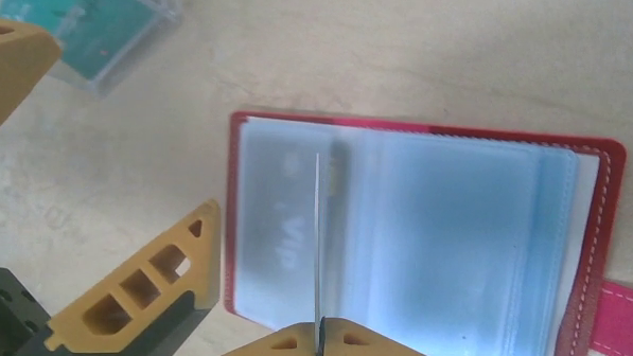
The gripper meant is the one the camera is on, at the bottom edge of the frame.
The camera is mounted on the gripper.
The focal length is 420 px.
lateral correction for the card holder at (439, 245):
Right.
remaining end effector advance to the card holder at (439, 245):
54mm.
